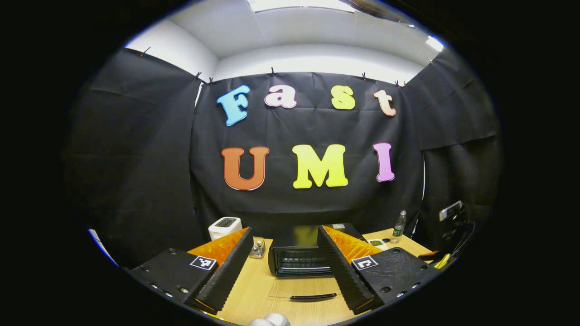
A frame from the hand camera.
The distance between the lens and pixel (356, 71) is 0.951 meters.
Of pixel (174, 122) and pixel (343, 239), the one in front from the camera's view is pixel (343, 239).
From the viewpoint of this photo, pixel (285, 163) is 0.823 meters away.
